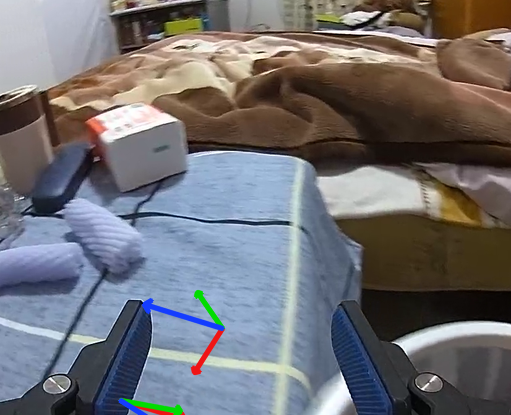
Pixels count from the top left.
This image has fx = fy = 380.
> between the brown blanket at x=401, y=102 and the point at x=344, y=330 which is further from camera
the brown blanket at x=401, y=102
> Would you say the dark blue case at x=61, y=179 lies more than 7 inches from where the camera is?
yes
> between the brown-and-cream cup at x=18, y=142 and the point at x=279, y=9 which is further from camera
the point at x=279, y=9
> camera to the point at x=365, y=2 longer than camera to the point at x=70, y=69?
yes
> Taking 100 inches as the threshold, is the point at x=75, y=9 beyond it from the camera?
no
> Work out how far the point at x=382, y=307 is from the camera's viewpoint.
26.0 inches
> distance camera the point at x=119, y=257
11.7 inches
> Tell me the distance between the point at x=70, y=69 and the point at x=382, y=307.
80.6 inches
